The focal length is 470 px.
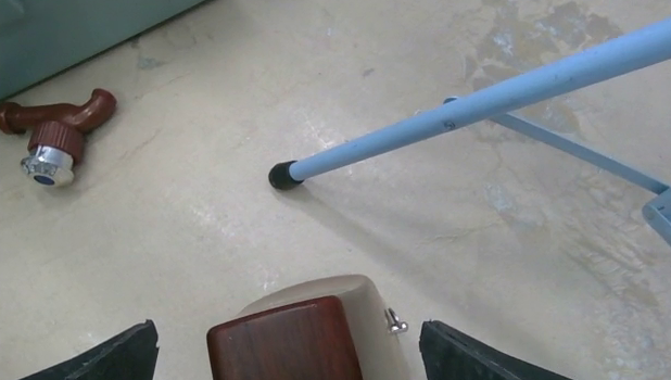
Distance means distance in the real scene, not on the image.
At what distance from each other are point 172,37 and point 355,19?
162mm

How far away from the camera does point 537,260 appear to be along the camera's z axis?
32.0 cm

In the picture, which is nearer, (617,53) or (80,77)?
(617,53)

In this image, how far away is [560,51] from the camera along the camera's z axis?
38.1cm

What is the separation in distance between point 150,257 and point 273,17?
0.229m

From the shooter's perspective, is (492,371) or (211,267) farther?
(211,267)

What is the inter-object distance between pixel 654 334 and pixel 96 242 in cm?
38.4

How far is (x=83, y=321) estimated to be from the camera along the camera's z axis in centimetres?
32.2

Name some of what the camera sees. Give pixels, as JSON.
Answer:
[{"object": "key", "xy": [395, 324]}]

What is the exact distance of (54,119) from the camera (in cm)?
35.5

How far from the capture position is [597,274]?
1.031 feet

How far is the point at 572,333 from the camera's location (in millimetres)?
301

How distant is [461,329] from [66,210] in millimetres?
308

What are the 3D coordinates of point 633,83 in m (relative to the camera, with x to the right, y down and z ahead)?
(0.217, -0.078, 0.366)

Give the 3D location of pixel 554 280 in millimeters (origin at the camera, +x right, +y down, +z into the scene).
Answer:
(141, 59, 314)

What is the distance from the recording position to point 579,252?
321mm

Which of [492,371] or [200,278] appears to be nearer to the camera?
[492,371]

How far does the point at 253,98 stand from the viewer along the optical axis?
384 mm
